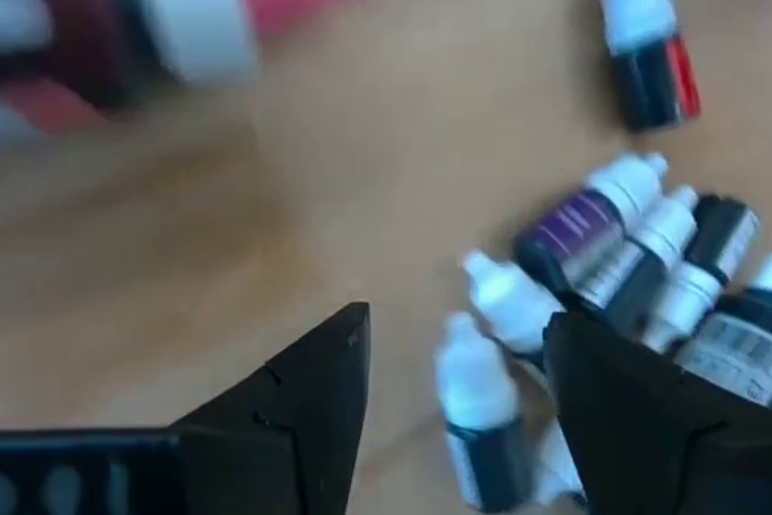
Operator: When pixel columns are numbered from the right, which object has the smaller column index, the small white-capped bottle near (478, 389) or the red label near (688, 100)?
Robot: The red label
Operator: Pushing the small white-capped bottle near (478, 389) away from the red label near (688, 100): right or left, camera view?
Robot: Left
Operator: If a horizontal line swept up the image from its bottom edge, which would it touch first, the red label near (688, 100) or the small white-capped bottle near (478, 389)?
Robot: The small white-capped bottle
